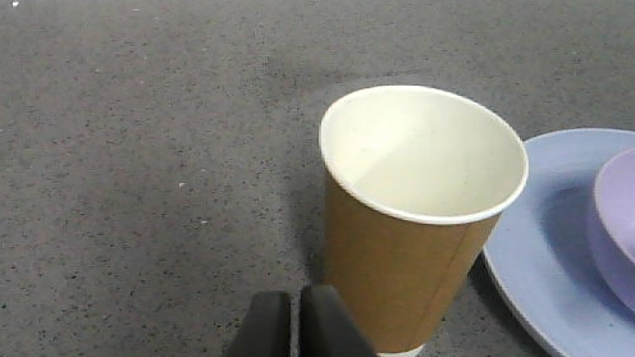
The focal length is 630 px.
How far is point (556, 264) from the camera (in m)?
0.384
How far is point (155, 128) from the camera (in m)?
0.468
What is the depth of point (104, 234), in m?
0.389
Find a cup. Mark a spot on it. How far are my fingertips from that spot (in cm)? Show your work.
Where the fingertips would meet: at (293, 331), depth ≈ 12.0 cm
Cup: at (425, 166), depth ≈ 31.6 cm
Forward = object depth - fingertip depth = 31.6 - 12.0 = 19.6 cm
Right of the fingertips ≈ 6.6 cm
Down from the fingertips ≈ -3.3 cm
Distance = √(forward² + right² + down²) = √(19.6² + 6.6² + (-3.3)²) = 20.9 cm
